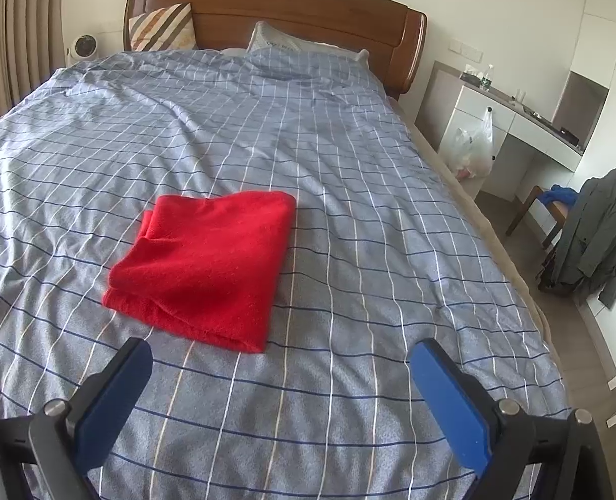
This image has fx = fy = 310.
<question>Compare the depth of the spot at pixel (218,484) and the spot at pixel (93,350). Which is farther?</question>
<answer>the spot at pixel (93,350)</answer>
<question>how about the spot at pixel (90,208), is it farther than 900 mm from the camera</question>
<answer>no</answer>
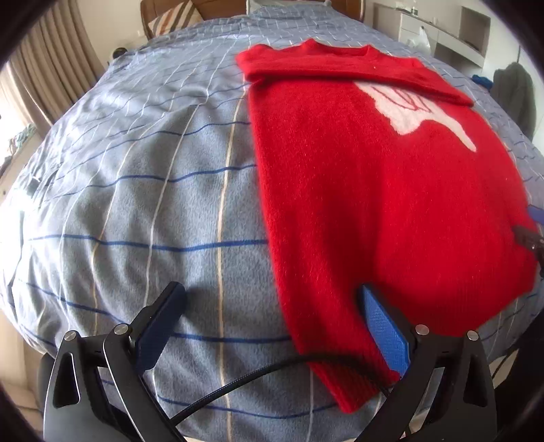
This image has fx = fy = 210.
<question>Compare the depth of the spot at pixel (312,391) and the spot at pixel (410,167). Which is farther?</question>
<answer>the spot at pixel (410,167)</answer>
<question>how about the spot at pixel (358,383), is it farther than 140 mm from the camera</question>
<answer>no</answer>
